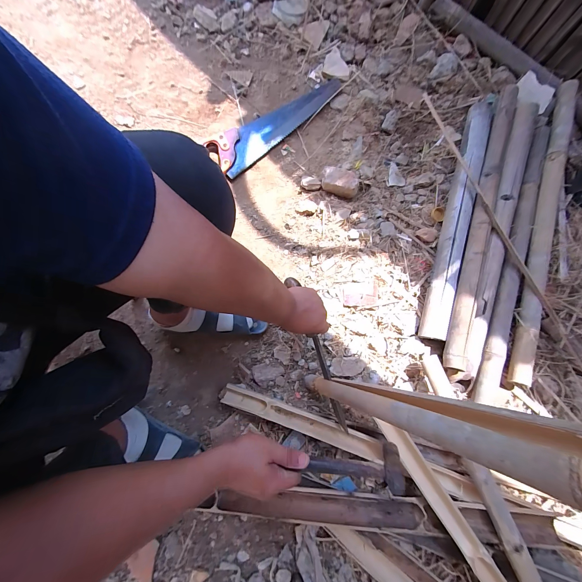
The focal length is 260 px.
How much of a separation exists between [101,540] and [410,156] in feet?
3.32

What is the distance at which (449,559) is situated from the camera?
50.9cm

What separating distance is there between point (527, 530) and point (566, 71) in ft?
4.13

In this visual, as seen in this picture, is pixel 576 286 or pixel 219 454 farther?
pixel 576 286

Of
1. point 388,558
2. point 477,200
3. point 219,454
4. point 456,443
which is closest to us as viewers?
point 456,443

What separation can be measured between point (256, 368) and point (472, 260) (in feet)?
1.93

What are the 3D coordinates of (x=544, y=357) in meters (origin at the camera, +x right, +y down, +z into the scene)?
(0.628, 0.166, 0.633)

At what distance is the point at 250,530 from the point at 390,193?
0.93 metres

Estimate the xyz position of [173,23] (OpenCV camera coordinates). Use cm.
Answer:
(-39.9, -90.8, 86.5)

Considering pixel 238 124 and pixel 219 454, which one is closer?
pixel 219 454

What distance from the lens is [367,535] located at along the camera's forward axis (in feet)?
1.72

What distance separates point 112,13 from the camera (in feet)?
2.81

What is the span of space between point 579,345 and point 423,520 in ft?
1.91

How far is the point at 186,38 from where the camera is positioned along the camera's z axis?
0.83m

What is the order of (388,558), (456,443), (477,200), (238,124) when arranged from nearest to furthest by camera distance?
1. (456,443)
2. (388,558)
3. (477,200)
4. (238,124)

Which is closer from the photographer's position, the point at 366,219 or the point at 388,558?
the point at 388,558

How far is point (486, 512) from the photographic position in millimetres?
498

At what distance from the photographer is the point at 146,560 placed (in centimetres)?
53.7

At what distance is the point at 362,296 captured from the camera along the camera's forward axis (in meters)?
0.64

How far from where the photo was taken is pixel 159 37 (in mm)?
855

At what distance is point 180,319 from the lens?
1.755 ft

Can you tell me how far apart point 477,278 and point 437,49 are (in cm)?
80.8

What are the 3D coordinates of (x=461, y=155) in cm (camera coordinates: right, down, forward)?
(47.7, -38.1, 71.5)
